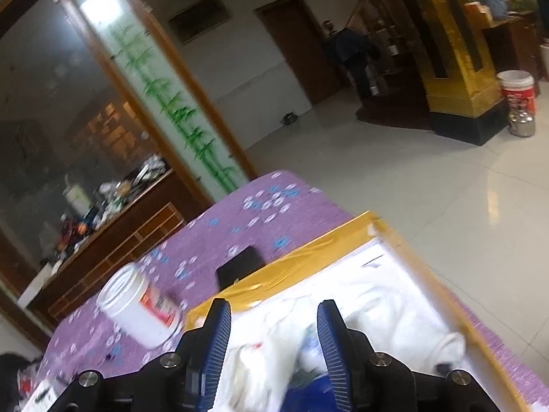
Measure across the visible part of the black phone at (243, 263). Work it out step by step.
Real size: about 8.1 cm
Edge pixels: (215, 280), (260, 253)
Apparent size = sqrt((260 - 215)^2 + (280 - 253)^2) = 52 px
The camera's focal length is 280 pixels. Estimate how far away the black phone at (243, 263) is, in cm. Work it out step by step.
Depth = focal length * real size / apparent size = 280 * 8.1 / 52 = 43.6 cm
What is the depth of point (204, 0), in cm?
320.1
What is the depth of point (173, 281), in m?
0.508
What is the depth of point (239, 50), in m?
3.723
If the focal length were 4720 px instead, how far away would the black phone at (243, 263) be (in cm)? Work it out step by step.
Depth = focal length * real size / apparent size = 4720 * 8.1 / 52 = 735.2 cm
